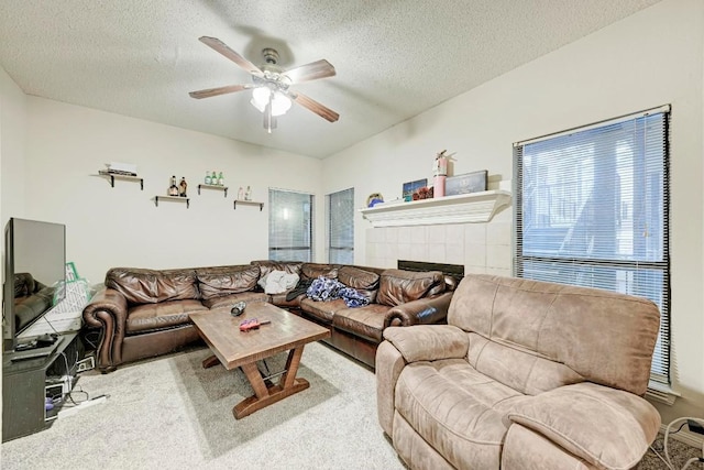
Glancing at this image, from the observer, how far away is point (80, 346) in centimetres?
262

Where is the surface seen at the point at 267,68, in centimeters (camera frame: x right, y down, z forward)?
(-67, -131, 223)

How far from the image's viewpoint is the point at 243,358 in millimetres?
1788

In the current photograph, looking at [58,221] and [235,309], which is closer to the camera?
[235,309]

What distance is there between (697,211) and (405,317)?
6.39 feet

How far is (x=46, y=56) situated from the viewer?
238 cm

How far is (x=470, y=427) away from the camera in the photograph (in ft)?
4.08

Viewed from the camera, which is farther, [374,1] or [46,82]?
[46,82]

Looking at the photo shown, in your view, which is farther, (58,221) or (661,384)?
(58,221)

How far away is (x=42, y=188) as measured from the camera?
121 inches

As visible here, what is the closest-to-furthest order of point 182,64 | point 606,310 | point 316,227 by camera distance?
point 606,310
point 182,64
point 316,227

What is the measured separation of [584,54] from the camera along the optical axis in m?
2.17

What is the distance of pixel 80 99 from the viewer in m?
3.11

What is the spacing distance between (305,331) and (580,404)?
1.66 meters

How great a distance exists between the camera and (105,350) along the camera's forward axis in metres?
2.48

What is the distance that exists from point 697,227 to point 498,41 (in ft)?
5.95

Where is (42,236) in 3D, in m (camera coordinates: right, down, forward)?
(-2.37, 0.01, 2.16)

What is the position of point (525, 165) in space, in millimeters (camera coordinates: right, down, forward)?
(1555, -622, 2535)

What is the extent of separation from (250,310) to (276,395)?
0.91 metres

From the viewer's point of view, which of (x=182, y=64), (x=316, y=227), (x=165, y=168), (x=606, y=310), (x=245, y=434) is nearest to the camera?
(x=606, y=310)

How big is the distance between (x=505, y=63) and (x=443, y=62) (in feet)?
1.80

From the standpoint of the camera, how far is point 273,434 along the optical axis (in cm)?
179

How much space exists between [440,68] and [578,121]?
1188 millimetres
